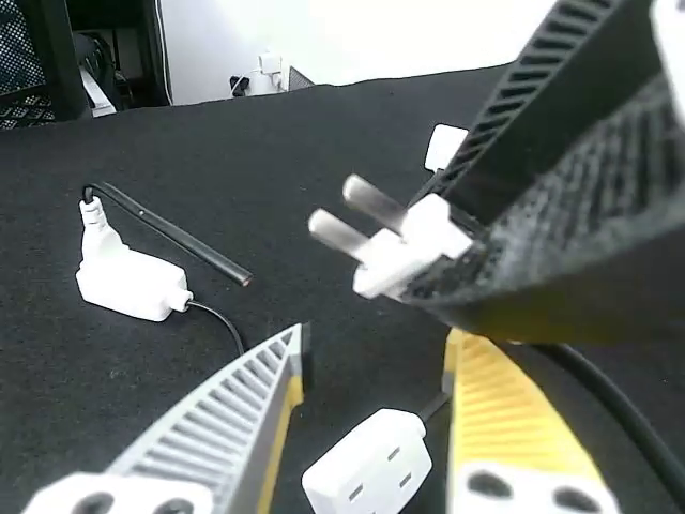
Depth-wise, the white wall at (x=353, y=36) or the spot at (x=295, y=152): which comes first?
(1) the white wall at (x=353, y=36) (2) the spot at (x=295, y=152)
2
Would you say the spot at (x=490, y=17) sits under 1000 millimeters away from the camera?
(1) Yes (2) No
1
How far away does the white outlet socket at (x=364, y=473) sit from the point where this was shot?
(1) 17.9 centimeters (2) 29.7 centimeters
1
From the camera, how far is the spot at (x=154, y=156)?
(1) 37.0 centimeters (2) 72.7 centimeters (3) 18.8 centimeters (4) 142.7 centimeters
1
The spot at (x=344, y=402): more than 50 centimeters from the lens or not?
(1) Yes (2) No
2
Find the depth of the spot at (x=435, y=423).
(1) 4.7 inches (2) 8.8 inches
2
